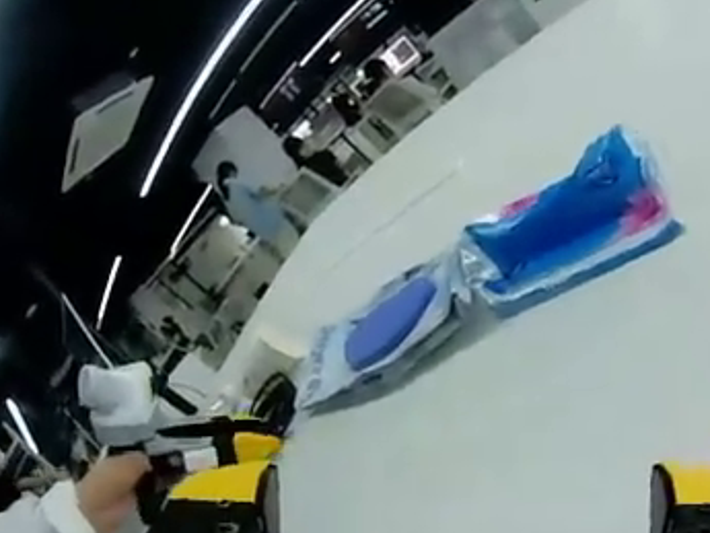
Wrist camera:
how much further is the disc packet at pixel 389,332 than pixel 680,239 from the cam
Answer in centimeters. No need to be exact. 17
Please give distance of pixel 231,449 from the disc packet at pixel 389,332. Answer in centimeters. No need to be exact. 20
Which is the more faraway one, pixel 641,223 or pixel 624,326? pixel 641,223
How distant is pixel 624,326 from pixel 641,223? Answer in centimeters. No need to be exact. 7
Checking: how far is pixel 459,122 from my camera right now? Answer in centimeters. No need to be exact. 76
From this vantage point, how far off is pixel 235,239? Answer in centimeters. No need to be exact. 541
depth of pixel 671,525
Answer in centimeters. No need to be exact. 6
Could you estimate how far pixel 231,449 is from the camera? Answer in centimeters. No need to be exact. 38
